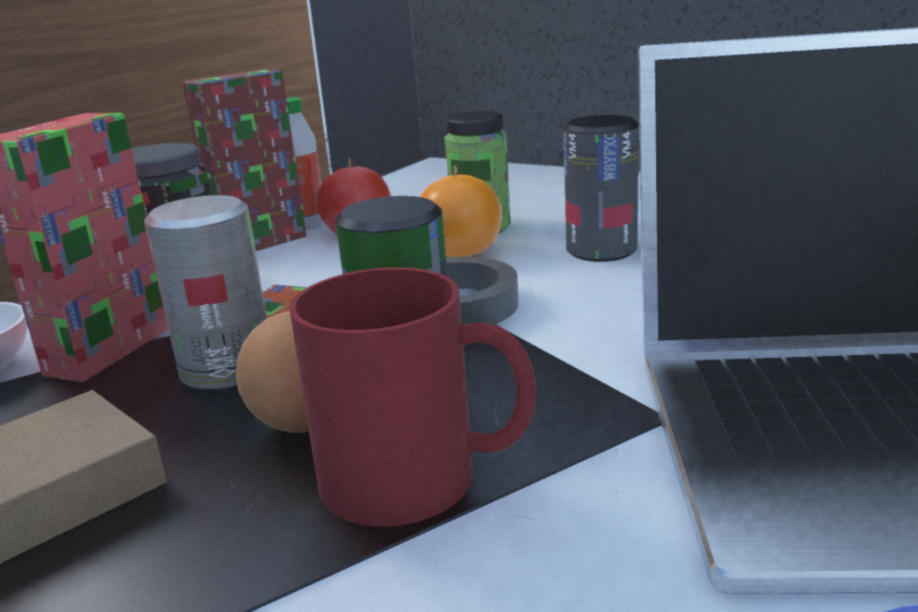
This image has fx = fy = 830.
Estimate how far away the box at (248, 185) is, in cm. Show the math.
Physical size ≈ 17.4 cm
Edge pixels: (231, 75), (258, 250)
Apparent size = √((258 - 231)² + (250 - 75)²) = 177 px
Depth = focal length · physical size / apparent size = 830 · 17.4 / 177 = 81.6 cm
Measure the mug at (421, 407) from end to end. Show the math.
Physical size ≈ 13.1 cm
Edge pixels: (399, 268), (439, 513)
Apparent size = √((439 - 399)² + (513 - 268)²) = 248 px
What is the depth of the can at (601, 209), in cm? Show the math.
Physical size ≈ 12.9 cm
Edge pixels: (601, 115), (601, 261)
Apparent size = 261 - 115 = 146 px
Depth = focal length · physical size / apparent size = 830 · 12.9 / 146 = 73.3 cm
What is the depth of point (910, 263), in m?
0.526
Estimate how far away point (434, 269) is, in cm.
50.3
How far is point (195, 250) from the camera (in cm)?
52.2
